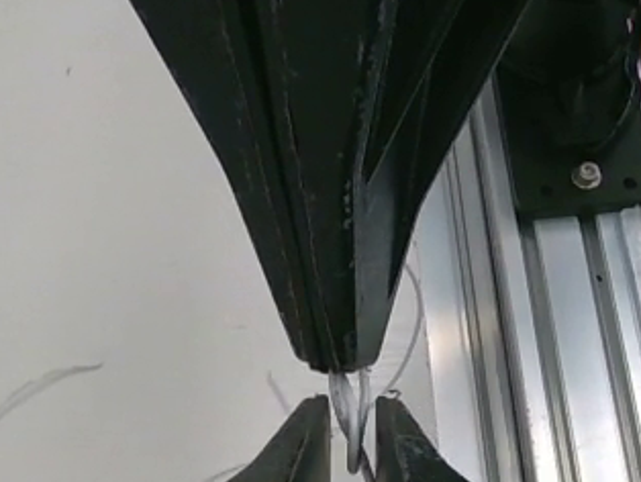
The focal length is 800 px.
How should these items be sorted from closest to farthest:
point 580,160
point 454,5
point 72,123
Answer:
1. point 454,5
2. point 580,160
3. point 72,123

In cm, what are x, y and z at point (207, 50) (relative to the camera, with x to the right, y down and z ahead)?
(-1.5, -2.5, 10.9)

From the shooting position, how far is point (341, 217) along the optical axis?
0.118 metres

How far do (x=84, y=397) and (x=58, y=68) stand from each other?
0.629 feet

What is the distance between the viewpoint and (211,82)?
0.113 metres

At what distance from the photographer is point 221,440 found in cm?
35.6

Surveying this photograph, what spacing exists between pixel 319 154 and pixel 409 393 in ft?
0.869

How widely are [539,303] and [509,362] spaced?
0.034 m

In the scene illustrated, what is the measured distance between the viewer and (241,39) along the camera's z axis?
0.106 meters

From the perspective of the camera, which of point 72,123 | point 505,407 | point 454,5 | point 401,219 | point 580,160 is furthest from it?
point 72,123

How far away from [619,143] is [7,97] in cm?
32.5

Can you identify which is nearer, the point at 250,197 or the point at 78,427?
the point at 250,197

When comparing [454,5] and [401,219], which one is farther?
[401,219]

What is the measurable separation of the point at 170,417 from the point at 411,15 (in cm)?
29.2

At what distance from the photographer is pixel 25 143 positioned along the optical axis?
1.440 feet

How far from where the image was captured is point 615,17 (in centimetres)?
35.9

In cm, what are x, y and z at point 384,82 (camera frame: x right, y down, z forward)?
(0.9, -2.1, 10.8)

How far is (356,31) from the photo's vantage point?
99 millimetres

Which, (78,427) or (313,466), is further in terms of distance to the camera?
(78,427)

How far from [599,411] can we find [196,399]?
0.182 meters

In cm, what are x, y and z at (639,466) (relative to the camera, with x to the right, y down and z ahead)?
(13.9, 9.8, 33.5)

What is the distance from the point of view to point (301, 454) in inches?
4.62

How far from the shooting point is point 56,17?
476 millimetres
